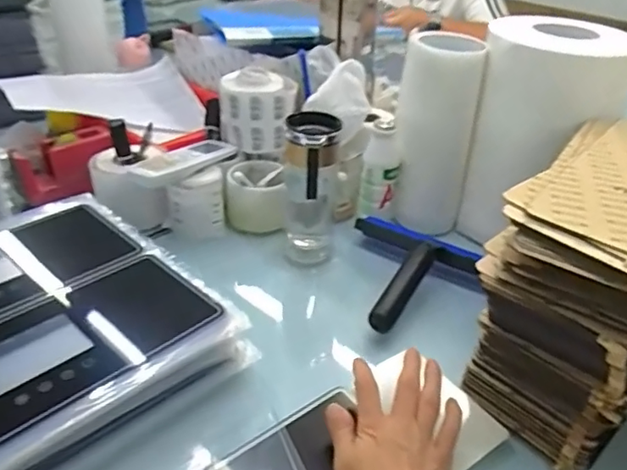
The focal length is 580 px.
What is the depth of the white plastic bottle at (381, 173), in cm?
77.6
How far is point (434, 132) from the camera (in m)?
0.740
